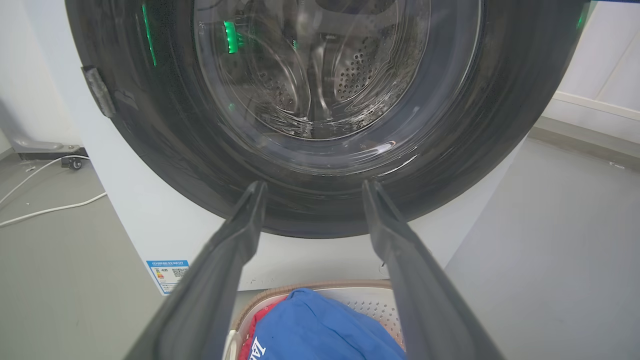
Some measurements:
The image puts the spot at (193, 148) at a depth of 27.8 centimetres.
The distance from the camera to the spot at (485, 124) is 29.6 centimetres.
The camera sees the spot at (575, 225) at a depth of 77.7 centimetres.
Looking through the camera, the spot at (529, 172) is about 103.3 centimetres away.
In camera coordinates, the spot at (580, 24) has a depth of 22.2 centimetres.
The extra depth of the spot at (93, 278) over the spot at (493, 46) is 27.7 centimetres.
